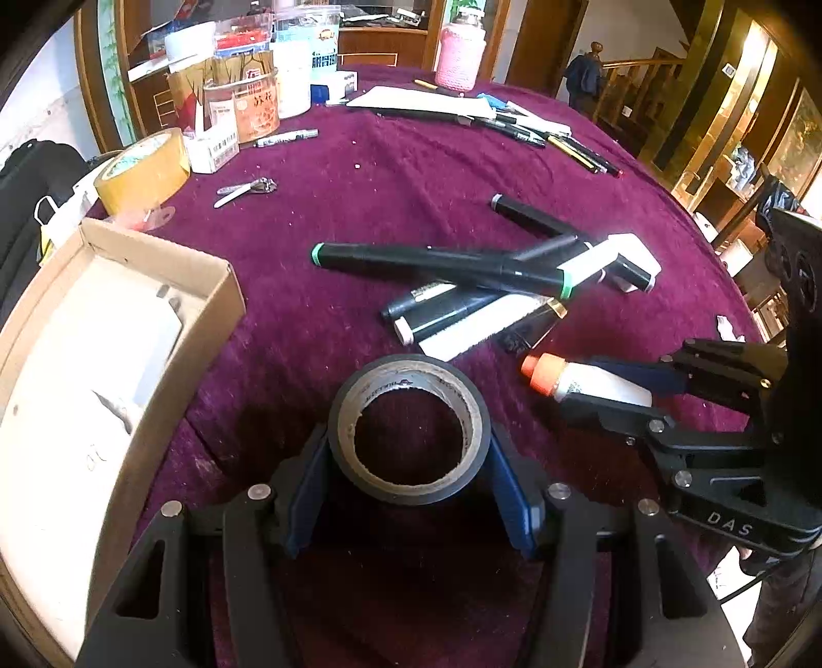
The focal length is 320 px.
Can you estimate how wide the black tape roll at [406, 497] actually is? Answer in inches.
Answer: 2.3 in.
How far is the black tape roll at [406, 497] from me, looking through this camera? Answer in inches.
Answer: 3.7 in.
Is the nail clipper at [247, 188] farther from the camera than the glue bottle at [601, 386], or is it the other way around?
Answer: The nail clipper.
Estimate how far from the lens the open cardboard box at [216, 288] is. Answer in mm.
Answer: 125 mm.
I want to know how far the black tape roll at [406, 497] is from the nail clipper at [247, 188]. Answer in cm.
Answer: 25.3 cm.
